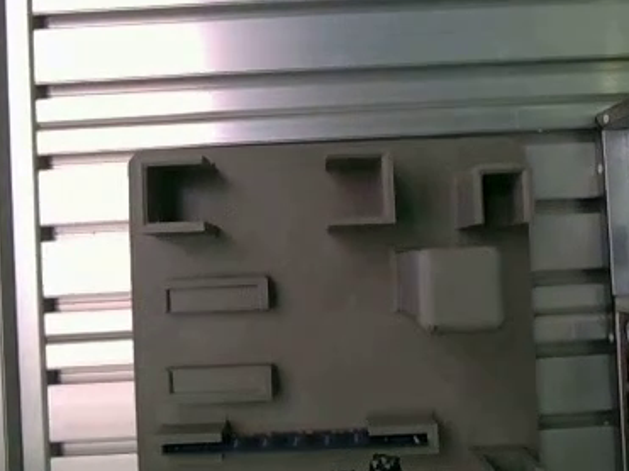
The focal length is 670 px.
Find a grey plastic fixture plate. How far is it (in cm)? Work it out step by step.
Location: (336, 334)
Opposite edges: (134, 343), (531, 329)
Span in pixels = sqrt((531 - 134)**2 + (343 - 329)**2) = 397 px
Physical span ~ 21.7 cm
Depth = focal length * physical span / span in pixels = 670 * 21.7 / 397 = 36.6 cm
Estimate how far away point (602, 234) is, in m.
0.374
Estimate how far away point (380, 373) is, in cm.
36.5
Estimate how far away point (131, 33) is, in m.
0.377
